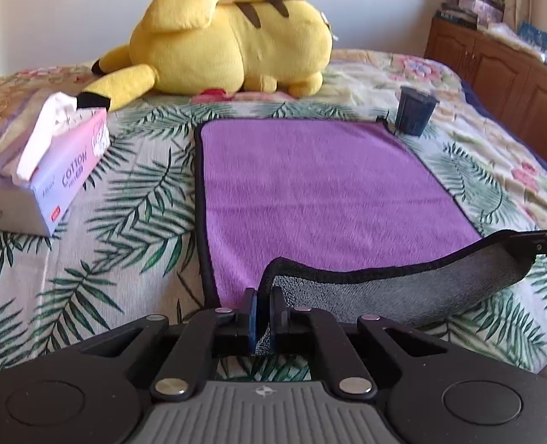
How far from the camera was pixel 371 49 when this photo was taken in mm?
1522

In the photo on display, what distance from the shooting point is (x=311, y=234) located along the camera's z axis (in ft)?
0.836

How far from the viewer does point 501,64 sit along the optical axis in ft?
3.415

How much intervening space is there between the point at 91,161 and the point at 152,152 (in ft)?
0.235

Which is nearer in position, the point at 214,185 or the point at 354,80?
the point at 214,185

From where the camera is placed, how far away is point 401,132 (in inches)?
17.82

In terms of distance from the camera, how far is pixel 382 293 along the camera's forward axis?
18.5 cm

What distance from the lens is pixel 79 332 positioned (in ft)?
0.531

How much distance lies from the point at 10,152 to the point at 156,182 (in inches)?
6.24

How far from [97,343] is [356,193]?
27.5 cm

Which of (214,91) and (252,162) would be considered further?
(214,91)

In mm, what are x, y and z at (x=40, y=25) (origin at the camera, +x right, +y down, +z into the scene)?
(-1154, -987, 982)

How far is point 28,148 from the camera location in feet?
0.611

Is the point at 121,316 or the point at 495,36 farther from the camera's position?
the point at 495,36

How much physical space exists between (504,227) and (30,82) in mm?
932

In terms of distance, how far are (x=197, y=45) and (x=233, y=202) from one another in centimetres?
33.8

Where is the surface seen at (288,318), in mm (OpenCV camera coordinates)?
(5, 34, 105)

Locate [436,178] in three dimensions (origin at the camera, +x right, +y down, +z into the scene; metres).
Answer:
(0.207, -0.055, 0.354)

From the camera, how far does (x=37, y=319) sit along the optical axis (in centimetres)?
16.5

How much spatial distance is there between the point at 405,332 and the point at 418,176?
1.028 ft

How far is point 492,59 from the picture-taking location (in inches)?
42.75

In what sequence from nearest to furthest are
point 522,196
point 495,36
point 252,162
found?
1. point 252,162
2. point 522,196
3. point 495,36

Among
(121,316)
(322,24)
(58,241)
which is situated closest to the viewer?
(121,316)
